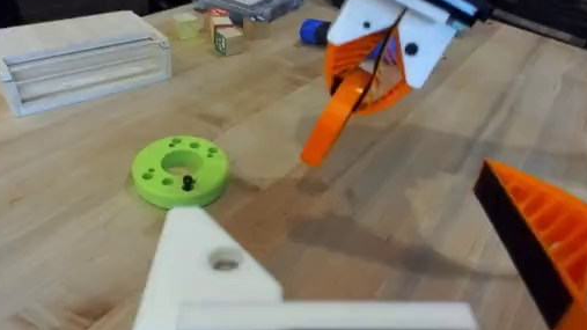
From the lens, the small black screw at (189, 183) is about 0.361 metres away.
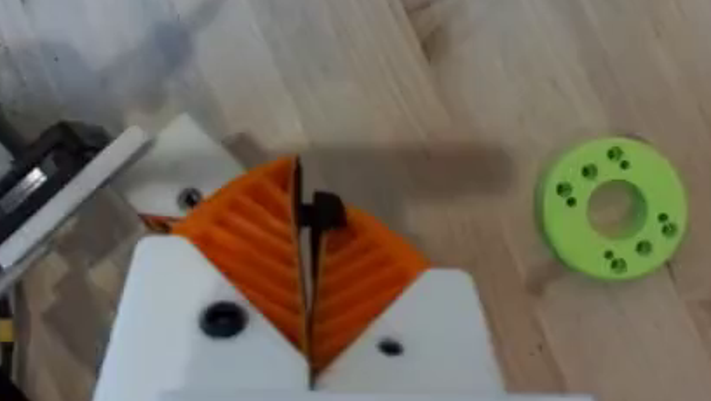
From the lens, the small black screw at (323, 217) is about 0.181 metres away.
